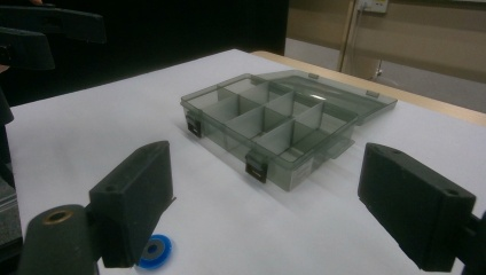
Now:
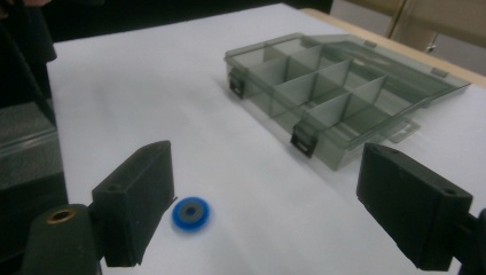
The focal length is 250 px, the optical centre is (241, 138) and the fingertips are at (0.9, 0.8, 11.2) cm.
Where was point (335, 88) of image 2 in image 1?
[283, 118]
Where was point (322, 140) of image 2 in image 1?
[272, 164]
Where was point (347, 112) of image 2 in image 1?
[295, 137]
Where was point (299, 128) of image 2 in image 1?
[250, 157]
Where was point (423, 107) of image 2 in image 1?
[357, 124]
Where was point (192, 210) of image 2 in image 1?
[154, 248]
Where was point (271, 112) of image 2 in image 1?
[226, 146]
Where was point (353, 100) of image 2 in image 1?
[297, 126]
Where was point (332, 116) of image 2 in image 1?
[282, 142]
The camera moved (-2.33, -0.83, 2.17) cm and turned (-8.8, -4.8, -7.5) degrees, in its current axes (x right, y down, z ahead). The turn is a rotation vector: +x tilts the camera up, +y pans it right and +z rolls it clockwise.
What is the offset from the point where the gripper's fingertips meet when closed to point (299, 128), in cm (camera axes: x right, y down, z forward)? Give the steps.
Same point in image 1: (250, 157)
Lens distortion: small
Corrected for the turn = (250, 157) rotated by (8.8, 4.8, 7.5) degrees = (271, 121)
Disparity in x = 271 - 299 = -28 px
Pixels from centre = 271 - 241 = 30 px
Depth = (focal length · move right - pixels from centre · move ahead) / disparity = (250 · (-2.33) - 30 · 2.17) / (-28) = (-582.5 - 65.1) / (-28) = -647.6 / (-28) = 23.1 cm
Right of the camera = (x - centre x) · depth / focal length = (299 - 241) · 23.1 / 250 = 5.4 cm
Down from the camera = (y - centre y) · depth / focal length = (128 - 138) · 23.1 / 250 = -0.9 cm
From the fingertips = (right, down, depth) - fingertips = (5.4, -0.9, 23.1) - (0.9, 0.8, 11.2) = (4.5, -1.7, 11.9) cm
Is that point where the fingertips would close? no
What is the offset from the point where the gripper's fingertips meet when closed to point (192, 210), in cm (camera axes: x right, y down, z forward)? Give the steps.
Same point in image 1: (154, 248)
Lens distortion: small
Corrected for the turn = (154, 248) rotated by (8.8, 4.8, 7.5) degrees = (170, 193)
Disparity in x = 170 - 192 = -22 px
Pixels from centre = 170 - 241 = -71 px
Depth = (focal length · move right - pixels from centre · move ahead) / disparity = (250 · (-2.33) - (-71) · 2.17) / (-22) = (-582.5 - (-154.07)) / (-22) = -428.43 / (-22) = 19.5 cm
Right of the camera = (x - centre x) · depth / focal length = (192 - 241) · 19.5 / 250 = -3.8 cm
Down from the camera = (y - centre y) · depth / focal length = (210 - 138) · 19.5 / 250 = 5.6 cm
From the fingertips = (right, down, depth) - fingertips = (-3.8, 5.6, 19.5) - (0.9, 0.8, 11.2) = (-4.7, 4.8, 8.3) cm
Is that point where the fingertips would close? no
